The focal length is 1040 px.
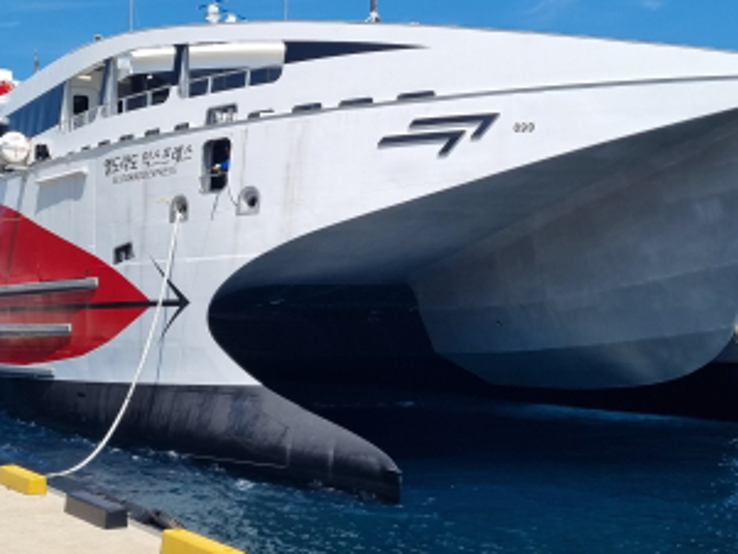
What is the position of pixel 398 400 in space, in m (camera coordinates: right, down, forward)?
(0.66, 2.80, 23.93)

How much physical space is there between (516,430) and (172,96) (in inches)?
357

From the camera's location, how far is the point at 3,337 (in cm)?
1942

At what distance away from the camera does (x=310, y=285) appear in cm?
1656

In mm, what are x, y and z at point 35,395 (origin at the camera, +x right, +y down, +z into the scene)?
(-5993, 2122, 18751)

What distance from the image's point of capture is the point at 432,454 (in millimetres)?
16982

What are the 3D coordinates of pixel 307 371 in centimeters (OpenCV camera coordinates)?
(-135, 206, 2303)

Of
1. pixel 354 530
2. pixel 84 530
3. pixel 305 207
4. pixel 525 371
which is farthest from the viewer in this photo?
pixel 525 371

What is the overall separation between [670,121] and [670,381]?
315 inches

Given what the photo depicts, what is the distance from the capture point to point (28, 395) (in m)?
19.1

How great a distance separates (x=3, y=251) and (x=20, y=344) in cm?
190

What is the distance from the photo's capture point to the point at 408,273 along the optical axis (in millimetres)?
17737

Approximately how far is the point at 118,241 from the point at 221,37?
3522 millimetres

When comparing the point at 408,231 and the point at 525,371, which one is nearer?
the point at 408,231

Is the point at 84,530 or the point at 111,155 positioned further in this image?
the point at 111,155

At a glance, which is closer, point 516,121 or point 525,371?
point 516,121

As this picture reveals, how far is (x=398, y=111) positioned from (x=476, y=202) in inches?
70.0

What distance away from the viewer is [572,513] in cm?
1277

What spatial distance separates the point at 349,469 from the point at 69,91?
30.3ft

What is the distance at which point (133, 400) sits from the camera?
15777mm

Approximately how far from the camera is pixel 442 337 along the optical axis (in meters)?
20.2

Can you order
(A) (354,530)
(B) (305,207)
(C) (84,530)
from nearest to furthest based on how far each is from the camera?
(C) (84,530)
(A) (354,530)
(B) (305,207)

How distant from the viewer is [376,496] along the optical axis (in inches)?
506
